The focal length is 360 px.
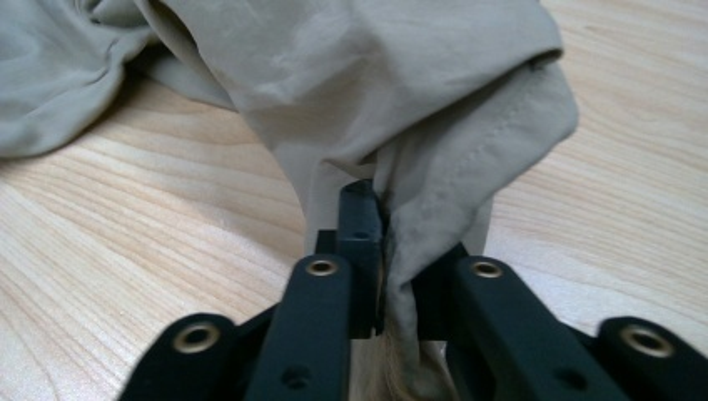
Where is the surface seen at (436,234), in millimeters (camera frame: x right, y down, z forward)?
(18, 8, 79)

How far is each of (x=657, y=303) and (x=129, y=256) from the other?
20.4 centimetres

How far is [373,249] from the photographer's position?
77mm

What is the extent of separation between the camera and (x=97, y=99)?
0.581 feet

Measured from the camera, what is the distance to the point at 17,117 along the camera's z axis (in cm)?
17.4

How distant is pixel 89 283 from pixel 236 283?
0.057 m

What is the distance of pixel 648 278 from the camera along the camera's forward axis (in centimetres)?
14.0

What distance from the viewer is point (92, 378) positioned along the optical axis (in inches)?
4.78

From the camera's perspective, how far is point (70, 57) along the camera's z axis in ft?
0.620

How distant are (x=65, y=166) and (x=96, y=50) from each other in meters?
0.064

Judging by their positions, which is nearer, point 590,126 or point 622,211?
point 622,211

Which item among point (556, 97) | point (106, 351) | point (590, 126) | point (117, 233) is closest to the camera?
point (556, 97)

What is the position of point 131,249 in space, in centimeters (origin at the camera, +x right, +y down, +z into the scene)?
(-9.0, 2.0, 14.5)

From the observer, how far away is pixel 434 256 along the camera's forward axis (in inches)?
3.13

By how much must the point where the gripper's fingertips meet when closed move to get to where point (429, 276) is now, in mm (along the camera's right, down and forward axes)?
(8, 10, -31)

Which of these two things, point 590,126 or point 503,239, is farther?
point 590,126

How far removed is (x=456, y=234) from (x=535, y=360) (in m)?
0.032

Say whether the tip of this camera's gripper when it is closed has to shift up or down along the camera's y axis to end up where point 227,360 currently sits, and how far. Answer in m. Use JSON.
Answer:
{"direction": "down", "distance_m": 0.017}

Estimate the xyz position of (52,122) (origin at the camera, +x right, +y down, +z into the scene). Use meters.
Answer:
(-0.145, -0.037, 0.173)

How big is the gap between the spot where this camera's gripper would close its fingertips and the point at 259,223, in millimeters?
62

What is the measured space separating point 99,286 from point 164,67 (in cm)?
12.0

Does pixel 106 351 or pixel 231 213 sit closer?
pixel 106 351

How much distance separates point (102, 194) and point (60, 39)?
10.1 centimetres

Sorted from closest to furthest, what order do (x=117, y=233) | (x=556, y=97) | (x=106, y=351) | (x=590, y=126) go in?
(x=556, y=97) → (x=106, y=351) → (x=117, y=233) → (x=590, y=126)

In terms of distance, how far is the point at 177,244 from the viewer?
0.147 meters

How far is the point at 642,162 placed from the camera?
169mm

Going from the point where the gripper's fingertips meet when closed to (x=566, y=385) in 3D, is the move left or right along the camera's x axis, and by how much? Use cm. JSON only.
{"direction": "right", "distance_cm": 1.9}
